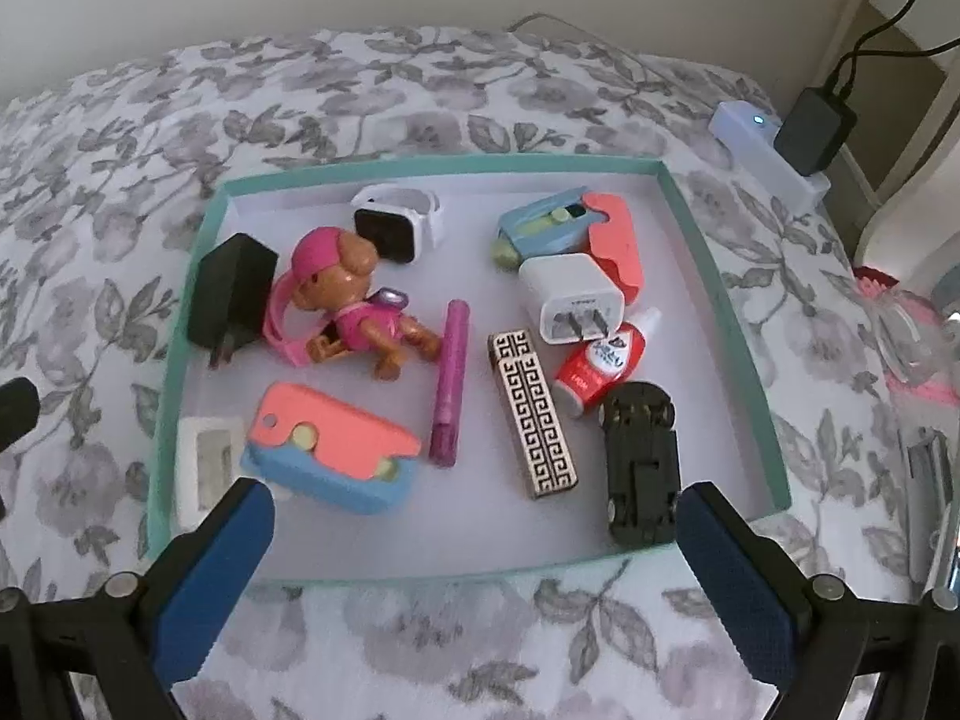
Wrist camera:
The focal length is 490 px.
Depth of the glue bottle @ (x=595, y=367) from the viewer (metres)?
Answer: Somewhere near 0.220 m.
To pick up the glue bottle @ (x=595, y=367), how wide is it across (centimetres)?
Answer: My estimate is 2.4 cm.
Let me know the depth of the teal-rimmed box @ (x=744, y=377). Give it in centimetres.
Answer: Somewhere near 22.4 cm.
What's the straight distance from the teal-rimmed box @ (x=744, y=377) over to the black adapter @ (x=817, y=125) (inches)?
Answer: Approximately 8.5 in.
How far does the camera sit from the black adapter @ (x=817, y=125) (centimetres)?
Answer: About 26.4 cm.
